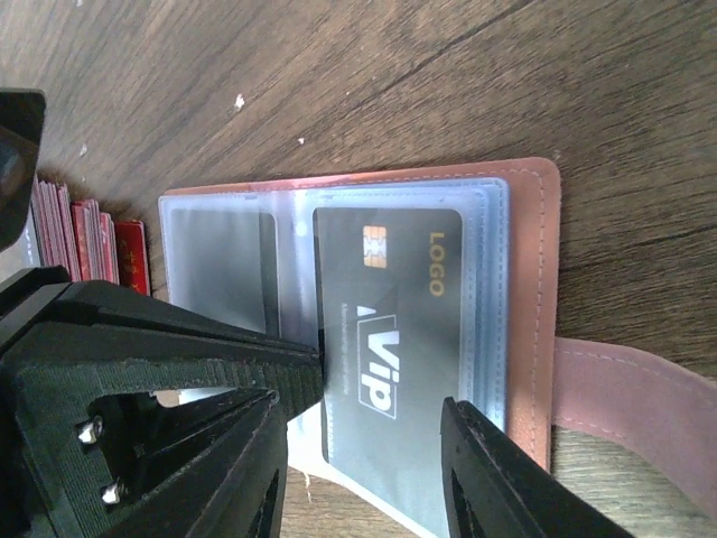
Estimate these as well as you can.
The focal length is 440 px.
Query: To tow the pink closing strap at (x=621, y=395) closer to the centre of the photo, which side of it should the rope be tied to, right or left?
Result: Left
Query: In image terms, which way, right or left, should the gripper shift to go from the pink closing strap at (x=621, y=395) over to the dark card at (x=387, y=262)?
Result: Left
